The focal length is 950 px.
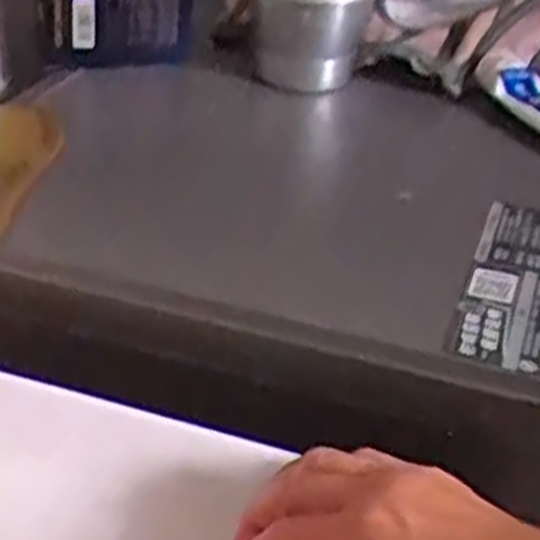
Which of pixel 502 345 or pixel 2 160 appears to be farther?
pixel 2 160

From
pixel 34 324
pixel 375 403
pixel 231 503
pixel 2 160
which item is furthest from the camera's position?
pixel 2 160

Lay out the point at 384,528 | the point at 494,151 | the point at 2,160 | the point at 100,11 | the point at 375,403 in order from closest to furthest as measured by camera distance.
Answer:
the point at 384,528 → the point at 375,403 → the point at 2,160 → the point at 494,151 → the point at 100,11

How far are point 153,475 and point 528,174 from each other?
37.1 centimetres

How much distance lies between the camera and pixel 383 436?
1.640 ft

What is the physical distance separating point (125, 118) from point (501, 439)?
0.497 meters

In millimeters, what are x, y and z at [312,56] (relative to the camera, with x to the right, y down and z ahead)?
(33, -170, 780)

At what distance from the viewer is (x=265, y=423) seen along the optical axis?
52.9cm

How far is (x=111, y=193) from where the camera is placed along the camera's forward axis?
882mm

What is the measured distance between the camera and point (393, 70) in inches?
31.99

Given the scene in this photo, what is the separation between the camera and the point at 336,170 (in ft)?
2.672

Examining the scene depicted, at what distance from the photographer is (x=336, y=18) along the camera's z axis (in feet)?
2.536

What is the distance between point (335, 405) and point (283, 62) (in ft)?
1.228

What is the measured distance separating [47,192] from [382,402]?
511mm

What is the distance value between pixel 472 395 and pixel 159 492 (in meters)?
0.157

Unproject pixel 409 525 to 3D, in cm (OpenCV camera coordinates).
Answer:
(5.4, 9.8, 36.1)

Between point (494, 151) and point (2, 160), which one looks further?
point (494, 151)

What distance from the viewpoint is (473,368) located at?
1.565ft

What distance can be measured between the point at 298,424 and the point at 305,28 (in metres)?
0.365

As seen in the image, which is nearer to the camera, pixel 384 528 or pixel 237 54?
pixel 384 528

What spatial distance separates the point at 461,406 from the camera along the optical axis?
1.529 ft

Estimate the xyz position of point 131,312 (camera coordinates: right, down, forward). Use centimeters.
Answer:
(-7.7, 2.3, 52.4)

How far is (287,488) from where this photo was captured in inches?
15.51
